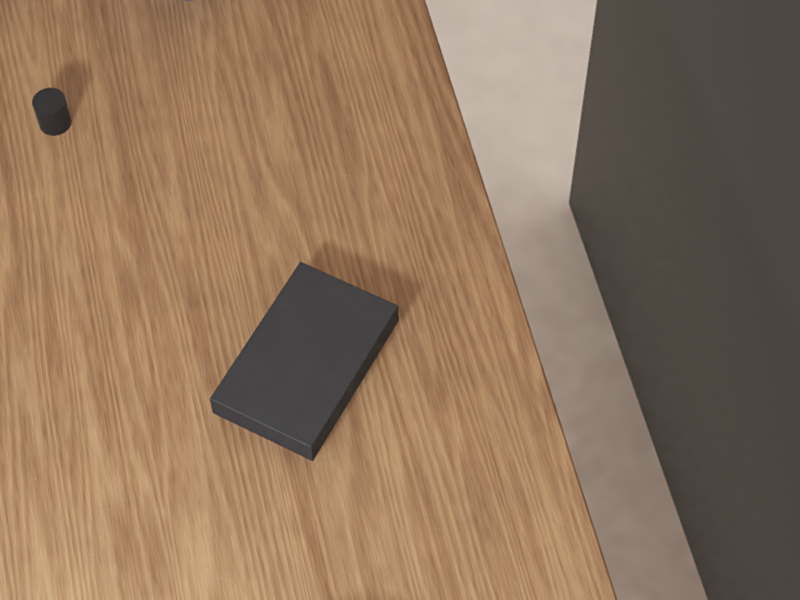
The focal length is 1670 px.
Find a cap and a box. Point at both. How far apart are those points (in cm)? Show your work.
Cap: pixel (52, 111), depth: about 141.8 cm
Box: pixel (305, 360), depth: about 129.8 cm
Difference across the image: about 30.4 cm
Depth difference = 141.8 - 129.8 = 12.0 cm
Total distance = sqrt(difference across the image^2 + depth difference^2) = sqrt(30.4^2 + 12.0^2) = 32.7 cm
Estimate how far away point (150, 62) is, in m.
1.485
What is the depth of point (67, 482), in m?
1.274
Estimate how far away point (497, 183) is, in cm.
250.6
